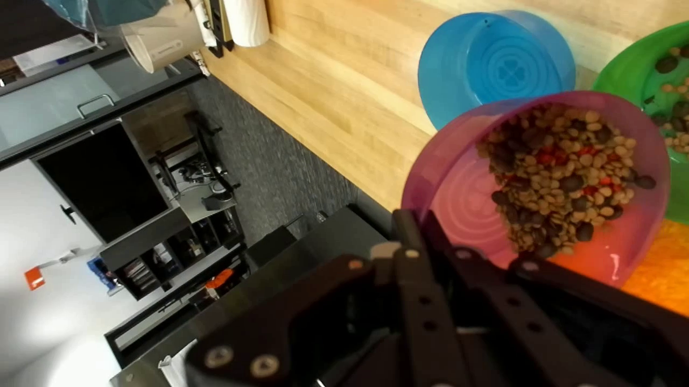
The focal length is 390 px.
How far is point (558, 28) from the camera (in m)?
0.274
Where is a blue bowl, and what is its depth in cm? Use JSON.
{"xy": [489, 69], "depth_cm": 33.0}
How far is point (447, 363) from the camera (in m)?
0.073
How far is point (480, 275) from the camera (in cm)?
11.4
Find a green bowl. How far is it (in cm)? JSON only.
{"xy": [621, 74], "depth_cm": 23.7}
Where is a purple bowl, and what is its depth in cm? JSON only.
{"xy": [465, 199], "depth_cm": 20.5}
